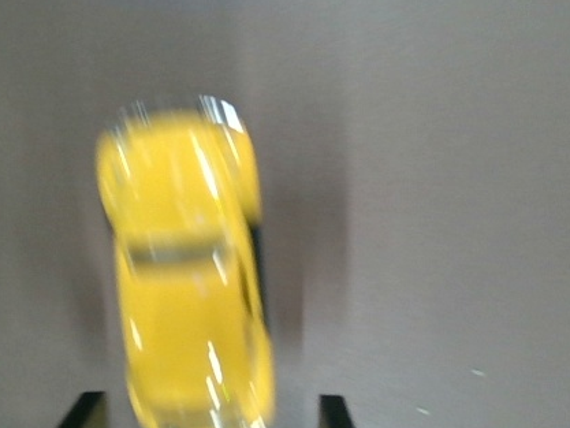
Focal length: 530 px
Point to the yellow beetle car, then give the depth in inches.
(186, 293), 5 in
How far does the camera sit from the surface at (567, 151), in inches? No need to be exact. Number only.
7
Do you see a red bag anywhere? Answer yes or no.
no
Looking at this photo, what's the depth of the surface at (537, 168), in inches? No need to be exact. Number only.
7
